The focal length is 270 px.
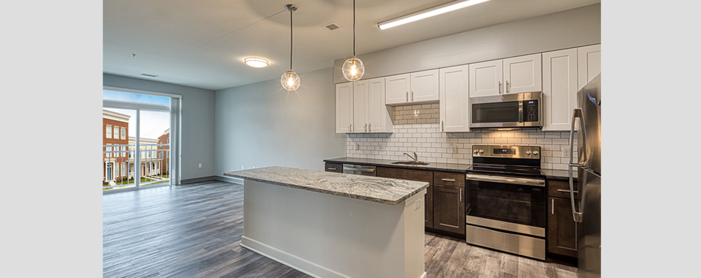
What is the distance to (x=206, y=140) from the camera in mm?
7246

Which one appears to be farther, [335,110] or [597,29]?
[335,110]

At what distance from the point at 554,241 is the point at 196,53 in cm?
508

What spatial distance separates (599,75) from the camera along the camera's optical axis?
1.64 meters

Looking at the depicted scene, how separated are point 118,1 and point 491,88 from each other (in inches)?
153

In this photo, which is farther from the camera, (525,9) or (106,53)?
(106,53)

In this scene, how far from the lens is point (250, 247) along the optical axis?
2865mm

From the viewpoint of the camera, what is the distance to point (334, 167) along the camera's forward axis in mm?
4055

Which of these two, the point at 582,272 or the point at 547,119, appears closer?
the point at 582,272

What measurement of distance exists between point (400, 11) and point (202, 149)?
636cm

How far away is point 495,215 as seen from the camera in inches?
111

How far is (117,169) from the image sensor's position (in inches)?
234

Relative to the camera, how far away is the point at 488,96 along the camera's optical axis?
309 centimetres

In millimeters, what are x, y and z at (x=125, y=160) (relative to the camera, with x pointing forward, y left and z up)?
(6051, 4965, -482)

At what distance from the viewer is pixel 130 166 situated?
613 cm

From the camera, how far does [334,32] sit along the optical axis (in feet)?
11.0

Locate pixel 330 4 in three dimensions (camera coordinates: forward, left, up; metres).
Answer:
(2.66, 0.19, 1.30)

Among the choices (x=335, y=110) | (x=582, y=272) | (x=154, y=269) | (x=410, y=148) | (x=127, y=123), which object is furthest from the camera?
(x=127, y=123)

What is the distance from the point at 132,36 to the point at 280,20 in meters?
2.02

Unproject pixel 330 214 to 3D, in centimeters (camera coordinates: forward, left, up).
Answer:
(227, 17, -62)

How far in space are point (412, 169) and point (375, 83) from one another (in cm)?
142

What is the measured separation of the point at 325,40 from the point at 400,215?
2.60 metres

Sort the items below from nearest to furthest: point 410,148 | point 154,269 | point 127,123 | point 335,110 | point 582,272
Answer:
point 582,272 < point 154,269 < point 410,148 < point 335,110 < point 127,123
